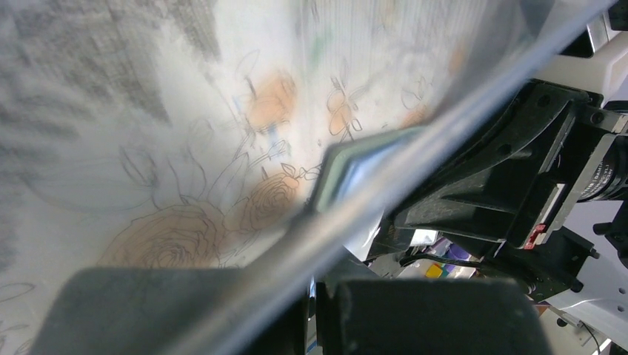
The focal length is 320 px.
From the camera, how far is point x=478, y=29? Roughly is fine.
Approximately 19 cm.

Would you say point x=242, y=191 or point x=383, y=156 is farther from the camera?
Point x=383, y=156.

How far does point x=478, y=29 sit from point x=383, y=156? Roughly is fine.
Approximately 10 cm.

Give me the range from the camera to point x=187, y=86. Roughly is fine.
Approximately 7 cm.

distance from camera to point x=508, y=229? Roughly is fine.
Approximately 21 cm.

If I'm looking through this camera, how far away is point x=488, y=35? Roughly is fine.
Approximately 21 cm.

